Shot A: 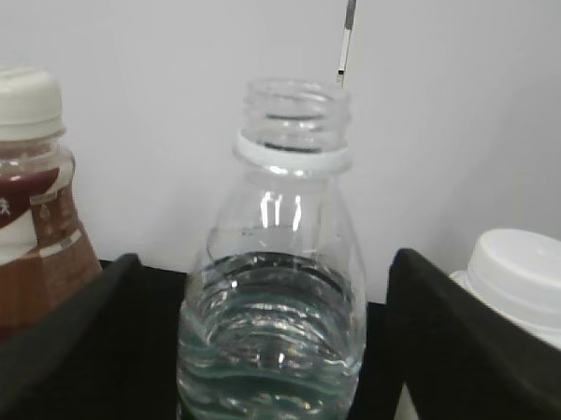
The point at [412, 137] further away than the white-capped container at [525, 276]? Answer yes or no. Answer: yes
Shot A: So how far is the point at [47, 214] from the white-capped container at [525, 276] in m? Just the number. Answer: 0.157
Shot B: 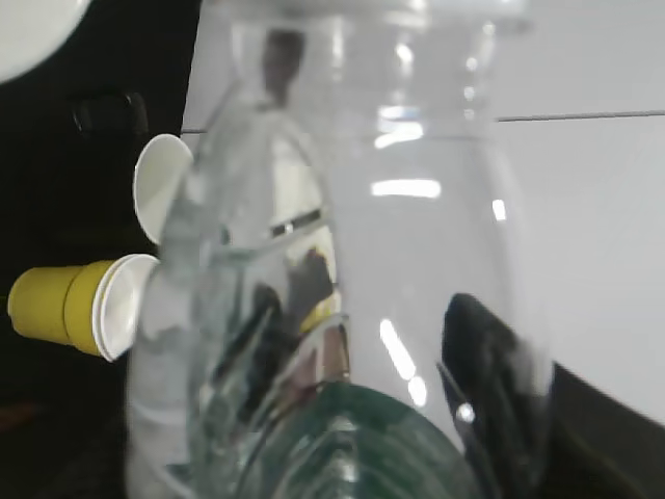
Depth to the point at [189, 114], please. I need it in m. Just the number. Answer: 0.518
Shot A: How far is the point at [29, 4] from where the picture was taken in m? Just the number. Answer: 0.279
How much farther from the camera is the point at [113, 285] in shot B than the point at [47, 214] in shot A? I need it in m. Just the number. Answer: 0.156
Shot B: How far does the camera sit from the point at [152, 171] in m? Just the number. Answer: 0.354
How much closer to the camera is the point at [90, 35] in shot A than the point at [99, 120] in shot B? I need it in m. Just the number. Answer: 0.077
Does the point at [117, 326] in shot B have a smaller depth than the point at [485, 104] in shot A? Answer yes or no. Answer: no
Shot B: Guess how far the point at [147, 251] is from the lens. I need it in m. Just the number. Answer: 0.349
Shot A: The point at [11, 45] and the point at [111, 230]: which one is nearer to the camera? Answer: point at [11, 45]
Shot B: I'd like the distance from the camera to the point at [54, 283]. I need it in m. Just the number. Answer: 0.324
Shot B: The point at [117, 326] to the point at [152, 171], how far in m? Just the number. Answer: 0.107
